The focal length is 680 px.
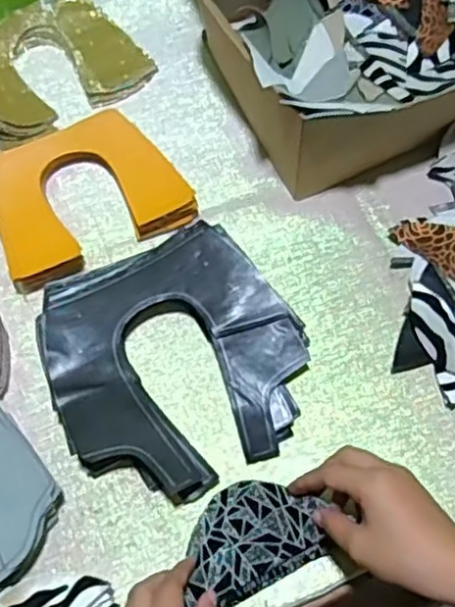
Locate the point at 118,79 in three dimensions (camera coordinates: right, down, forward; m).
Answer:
(-0.101, -0.208, 0.653)

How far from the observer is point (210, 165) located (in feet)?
2.03

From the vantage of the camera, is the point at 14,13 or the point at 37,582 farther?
the point at 14,13

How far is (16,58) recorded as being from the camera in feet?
2.18

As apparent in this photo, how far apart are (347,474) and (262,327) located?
14.3cm

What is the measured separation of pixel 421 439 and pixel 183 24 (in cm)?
45.0

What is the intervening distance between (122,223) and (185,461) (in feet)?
0.72

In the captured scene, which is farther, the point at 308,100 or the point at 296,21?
the point at 296,21

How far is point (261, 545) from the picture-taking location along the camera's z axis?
47.7 cm

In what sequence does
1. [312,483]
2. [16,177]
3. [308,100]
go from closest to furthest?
[312,483]
[308,100]
[16,177]

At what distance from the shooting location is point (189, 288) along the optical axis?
53.9 cm

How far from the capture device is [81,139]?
0.61 m

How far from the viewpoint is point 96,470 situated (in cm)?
50.8

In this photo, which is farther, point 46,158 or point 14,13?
point 14,13

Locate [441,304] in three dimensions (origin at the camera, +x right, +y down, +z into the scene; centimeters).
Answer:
(16.8, 0.1, 52.6)

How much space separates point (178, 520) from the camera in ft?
1.65

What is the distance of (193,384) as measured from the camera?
0.54m

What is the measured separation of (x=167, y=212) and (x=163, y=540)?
25.3cm

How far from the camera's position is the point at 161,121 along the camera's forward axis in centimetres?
63.6

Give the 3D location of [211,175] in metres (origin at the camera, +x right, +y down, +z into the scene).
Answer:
(-0.013, -0.114, 0.614)

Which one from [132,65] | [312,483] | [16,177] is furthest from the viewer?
[132,65]

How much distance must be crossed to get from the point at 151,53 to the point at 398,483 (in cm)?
46.4

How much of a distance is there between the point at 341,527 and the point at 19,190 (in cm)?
37.6
